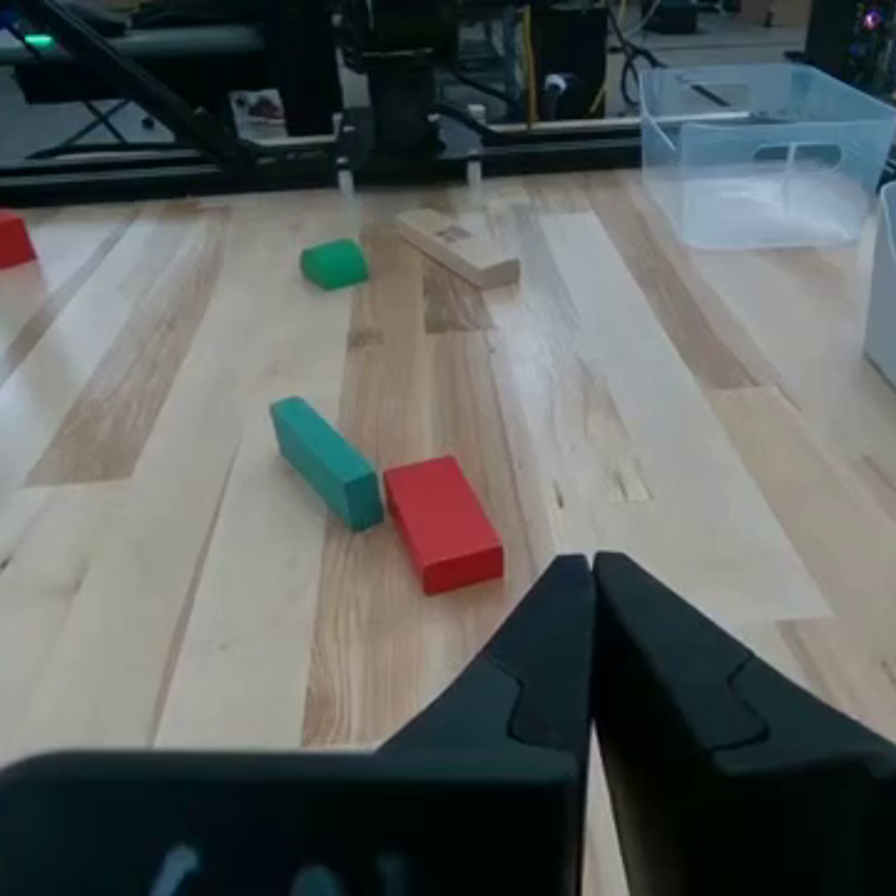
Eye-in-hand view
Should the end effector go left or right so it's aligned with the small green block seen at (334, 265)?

left

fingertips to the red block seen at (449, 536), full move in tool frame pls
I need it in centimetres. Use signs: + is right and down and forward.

-3.4, 7.5, 16.5

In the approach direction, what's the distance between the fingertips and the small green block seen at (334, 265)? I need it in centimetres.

41.9

